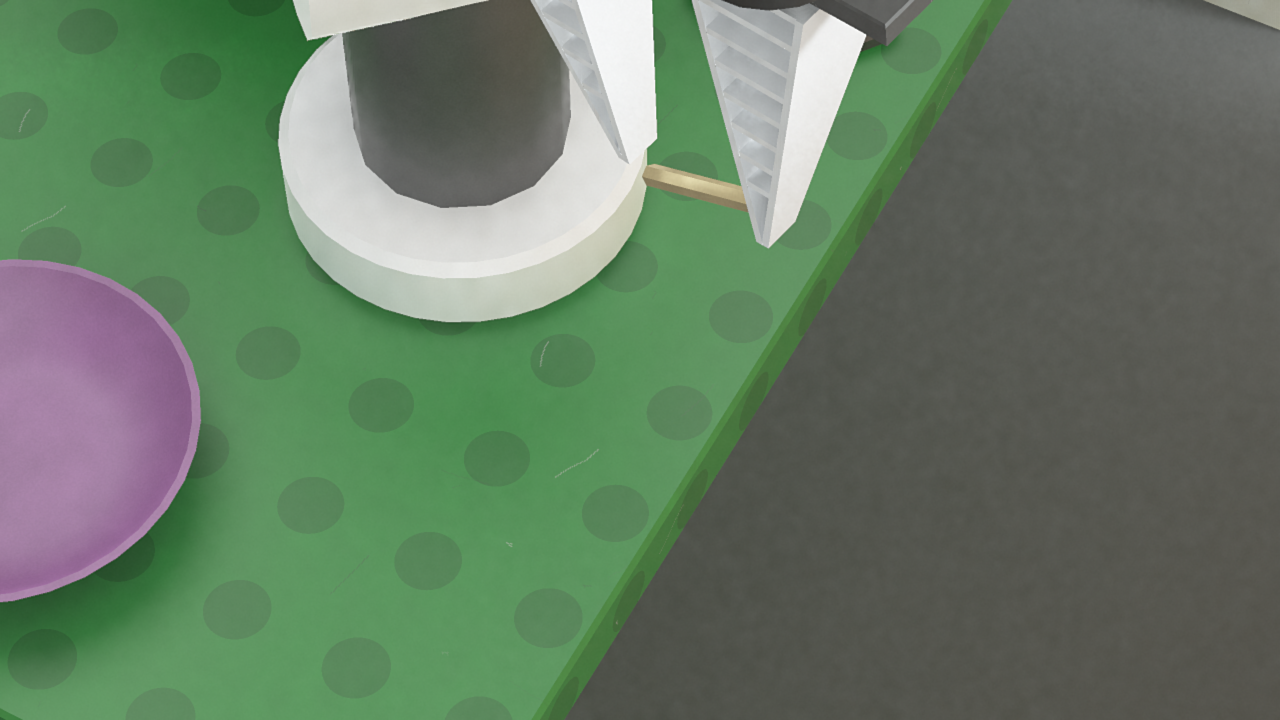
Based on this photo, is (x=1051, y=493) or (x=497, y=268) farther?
(x=1051, y=493)

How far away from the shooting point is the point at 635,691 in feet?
5.772

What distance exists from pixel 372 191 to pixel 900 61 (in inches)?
8.64

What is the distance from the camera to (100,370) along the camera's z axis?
3.675ft

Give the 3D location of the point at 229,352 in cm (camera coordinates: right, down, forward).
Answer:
(-14.9, -0.3, 113.3)

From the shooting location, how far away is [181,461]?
1.077 meters

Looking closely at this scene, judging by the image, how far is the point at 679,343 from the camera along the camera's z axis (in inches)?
44.69

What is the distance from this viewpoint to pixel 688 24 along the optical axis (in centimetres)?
122.1

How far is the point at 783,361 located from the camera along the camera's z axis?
3.802ft

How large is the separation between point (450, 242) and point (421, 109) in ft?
0.188

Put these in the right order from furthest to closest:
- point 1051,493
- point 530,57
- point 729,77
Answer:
point 1051,493
point 530,57
point 729,77

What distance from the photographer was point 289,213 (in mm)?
1163

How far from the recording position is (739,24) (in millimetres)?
631

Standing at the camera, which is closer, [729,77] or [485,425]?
[729,77]

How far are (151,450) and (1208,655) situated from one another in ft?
2.776

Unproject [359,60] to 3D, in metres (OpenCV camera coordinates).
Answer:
(-0.097, -0.104, 1.084)

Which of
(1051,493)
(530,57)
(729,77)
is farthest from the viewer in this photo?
(1051,493)

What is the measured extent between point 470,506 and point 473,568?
0.025m

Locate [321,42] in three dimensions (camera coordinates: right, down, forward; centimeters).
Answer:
(-12.4, -12.3, 121.6)

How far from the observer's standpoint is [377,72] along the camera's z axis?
107.8cm

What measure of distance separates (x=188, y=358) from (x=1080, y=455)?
0.859m

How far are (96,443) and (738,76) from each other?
0.521 meters
